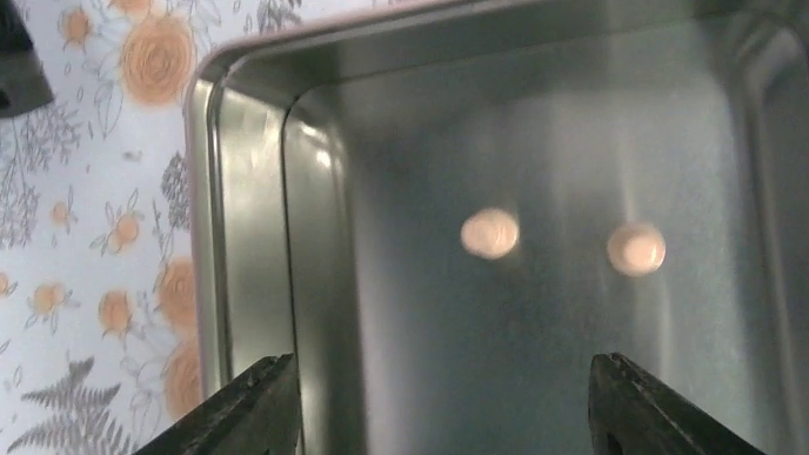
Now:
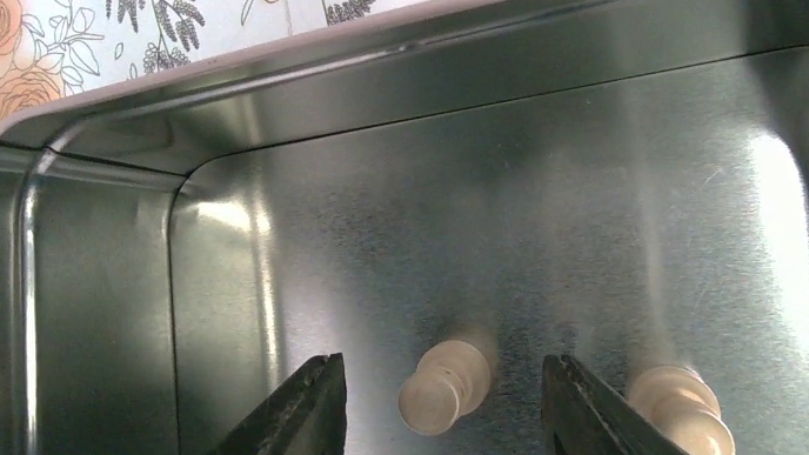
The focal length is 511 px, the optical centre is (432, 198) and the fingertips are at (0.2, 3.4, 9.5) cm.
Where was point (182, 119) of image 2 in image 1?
[302, 58]
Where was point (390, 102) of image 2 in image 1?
[444, 48]
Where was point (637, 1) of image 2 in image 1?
out of view
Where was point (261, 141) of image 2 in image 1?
[348, 74]
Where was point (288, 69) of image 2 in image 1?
[380, 24]
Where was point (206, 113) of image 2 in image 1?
[318, 54]
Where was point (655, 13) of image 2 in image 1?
out of view
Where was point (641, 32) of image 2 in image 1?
[627, 2]
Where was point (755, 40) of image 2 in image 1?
[703, 7]
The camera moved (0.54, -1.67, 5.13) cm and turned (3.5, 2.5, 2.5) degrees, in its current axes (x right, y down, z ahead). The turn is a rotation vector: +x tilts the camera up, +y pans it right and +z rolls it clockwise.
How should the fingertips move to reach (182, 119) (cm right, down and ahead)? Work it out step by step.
In image 1: (302, 58)
Lens distortion: small
Without the rotation = (302, 58) rotated by (-3.5, -2.5, -2.5) degrees = (275, 96)
Parallax in x = 275 - 182 = 93 px
Pixels from centre = 275 - 432 = -157 px
Depth = (focal length × move right - pixels from centre × move ahead) / parallax = (511 × 0.54 - (-157) × 5.13) / 93 = (275.94 - (-805.41)) / 93 = 1081.35 / 93 = 11.6 cm
Right of the camera = (x - centre x) × depth / focal length = (182 - 432) × 11.6 / 511 = -5.7 cm
Down from the camera = (y - centre y) × depth / focal length = (119 - 198) × 11.6 / 511 = -1.8 cm
From the fingertips = (right, down, depth) - fingertips = (-5.7, -1.8, 11.6) - (0.2, 3.4, 9.5) = (-5.9, -5.2, 2.1) cm
Between the fingers? no
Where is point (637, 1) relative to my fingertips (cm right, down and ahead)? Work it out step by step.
In image 1: out of view, so can't triangulate
Estimated depth ≈ 7.9 cm
Right of the camera = (x - centre x) × depth / focal length = (637 - 432) × 7.9 / 511 = 3.2 cm
Down from the camera = (y - centre y) × depth / focal length = (1 - 198) × 7.9 / 511 = -3.0 cm
From the fingertips = (right, down, depth) - fingertips = (3.2, -3.0, 7.9) - (0.2, 3.4, 9.5) = (3.0, -6.4, -1.6) cm
Between the fingers? no
